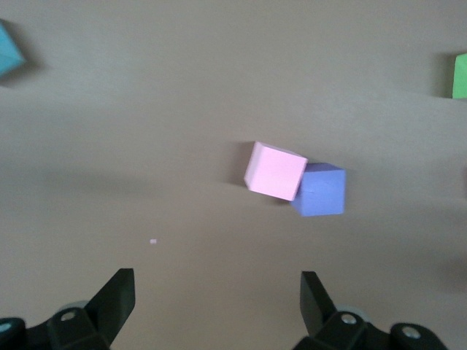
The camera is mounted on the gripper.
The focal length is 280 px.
Operator: Is the purple block @ x=322, y=191 small enough across to fit a 1.9 inches opening? True or false?
Robot: false
Operator: How far away from the viewer does the matte pink foam cube sit? Answer in inches.
Robot: 14.2 inches
Operator: What's the depth to the purple block @ x=322, y=191? Answer in inches.
Robot: 14.7 inches
